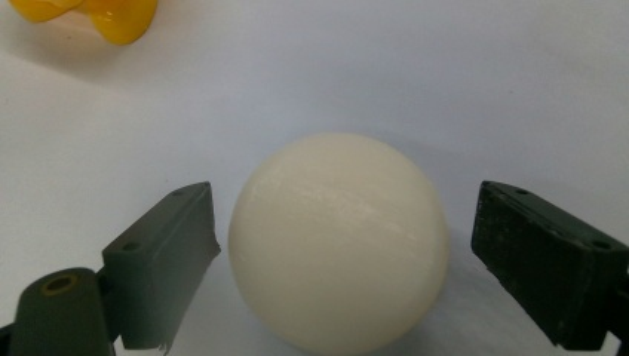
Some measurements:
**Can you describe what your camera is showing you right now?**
I see an off-white ball on a pale, plain surface, with my two dark gripper fingers on either side of it. A shiny yellow object is partly visible in the top left corner.

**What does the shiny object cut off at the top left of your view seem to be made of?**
Probably plastic or rubber

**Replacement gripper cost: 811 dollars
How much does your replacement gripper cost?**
811 dollars

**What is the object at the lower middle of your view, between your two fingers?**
An off-white ball

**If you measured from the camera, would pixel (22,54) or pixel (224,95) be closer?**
Of pixel (22,54) and pixel (224,95), nearest the camera position is pixel (224,95).

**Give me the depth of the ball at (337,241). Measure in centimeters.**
The camera sees the ball at (337,241) at a depth of 9.1 cm.

